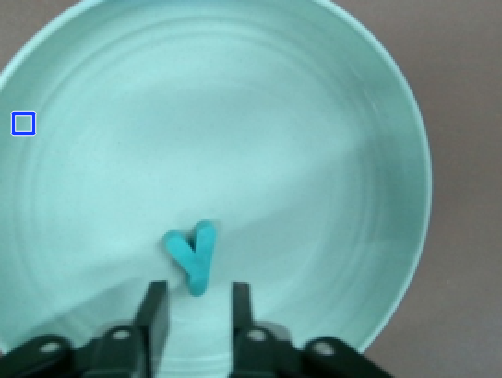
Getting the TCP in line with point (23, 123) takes 6.7 cm left and 7.7 cm up.
